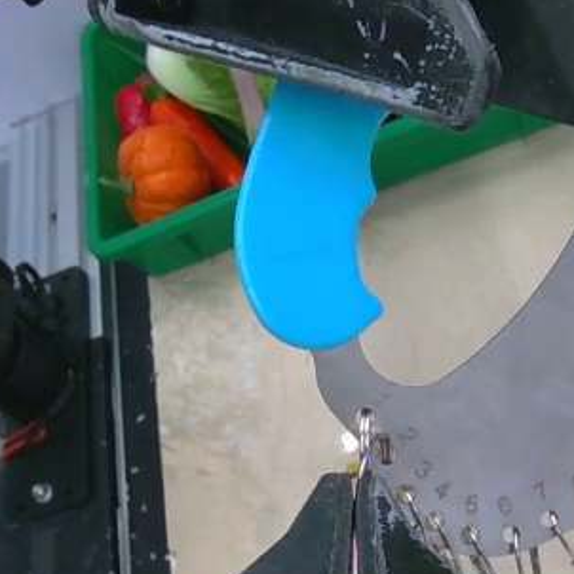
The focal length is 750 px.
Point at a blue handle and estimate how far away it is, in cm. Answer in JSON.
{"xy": [306, 196], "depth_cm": 14.8}
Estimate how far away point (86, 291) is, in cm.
58.5
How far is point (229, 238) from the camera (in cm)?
54.4
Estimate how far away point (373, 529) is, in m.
0.111
